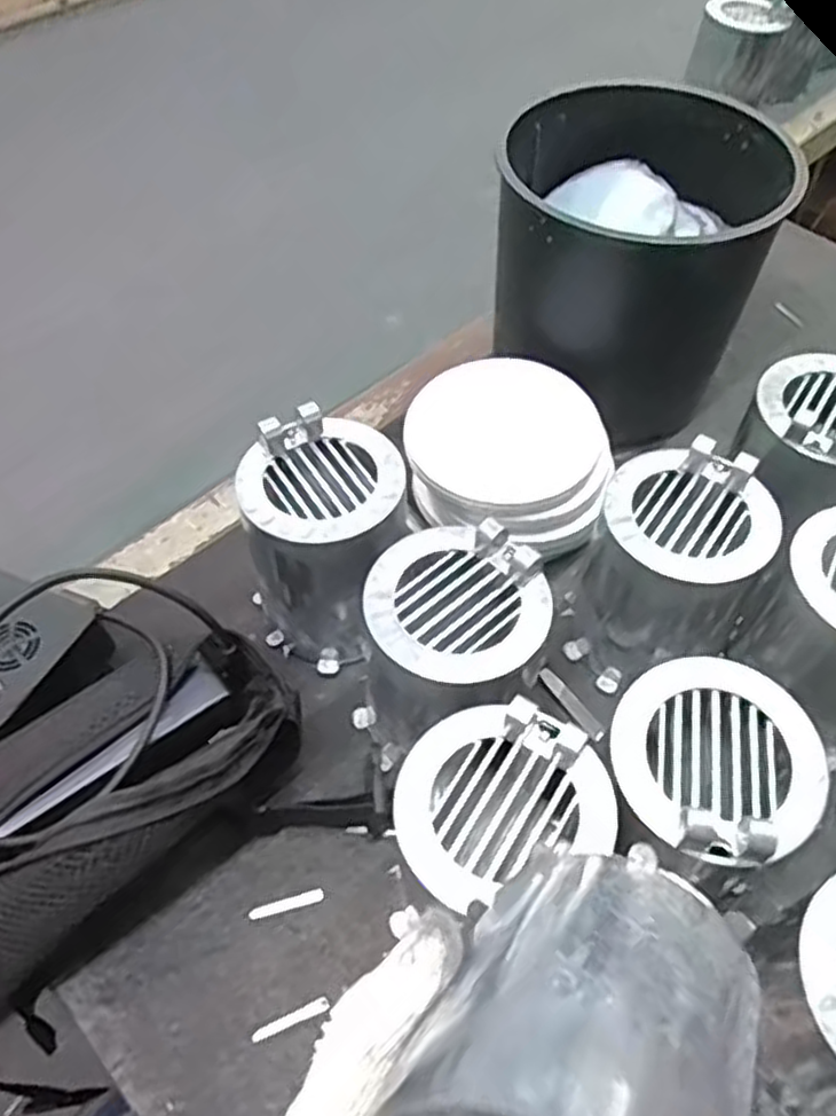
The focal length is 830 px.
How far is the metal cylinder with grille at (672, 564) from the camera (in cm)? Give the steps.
Edge pixels: (711, 439), (603, 693)
Real size ~ 15.2 cm
Size in pixels = sqrt((711 - 603)**2 + (693 - 439)**2) = 276 px
Distance from the camera = focal length * real size / size in pixels = 830 * 15.2 / 276 = 45.7 cm
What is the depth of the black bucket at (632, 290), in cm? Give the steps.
Edge pixels: (644, 83), (644, 446)
Real size ~ 24.6 cm
Size in pixels = 446 - 83 = 363 px
Distance from the camera = focal length * real size / size in pixels = 830 * 24.6 / 363 = 56.2 cm
